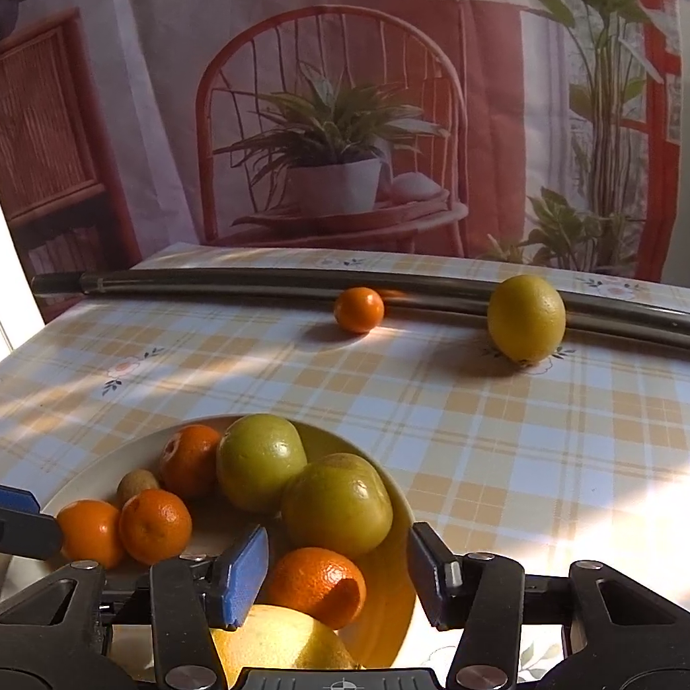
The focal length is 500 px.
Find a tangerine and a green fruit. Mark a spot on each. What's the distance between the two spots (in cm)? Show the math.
Tangerine: pixel (90, 523), depth ≈ 21.0 cm
Green fruit: pixel (259, 452), depth ≈ 21.8 cm
Difference across the image ≈ 9.0 cm
Depth difference = 21.8 - 21.0 = 0.8 cm
Distance = sqrt(difference across the image^2 + depth difference^2) = sqrt(9.0^2 + 0.8^2) = 9.0 cm
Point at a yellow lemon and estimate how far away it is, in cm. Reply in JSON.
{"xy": [527, 312], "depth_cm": 29.6}
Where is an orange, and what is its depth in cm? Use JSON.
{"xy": [156, 521], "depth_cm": 21.2}
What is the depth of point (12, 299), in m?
1.109
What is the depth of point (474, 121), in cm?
65.5
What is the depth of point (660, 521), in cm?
20.6
